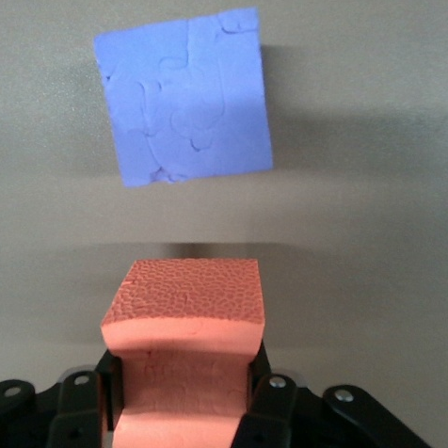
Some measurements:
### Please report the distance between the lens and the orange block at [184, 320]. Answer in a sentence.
The orange block at [184, 320] appears at a camera distance of 130 millimeters.

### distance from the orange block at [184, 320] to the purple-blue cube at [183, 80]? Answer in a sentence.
The distance of the orange block at [184, 320] from the purple-blue cube at [183, 80] is about 89 millimeters.

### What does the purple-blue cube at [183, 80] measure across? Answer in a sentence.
The span of the purple-blue cube at [183, 80] from edge to edge is 60 millimeters.

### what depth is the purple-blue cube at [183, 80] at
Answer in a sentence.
Seen from the camera, the purple-blue cube at [183, 80] lies at a depth of 137 millimeters.

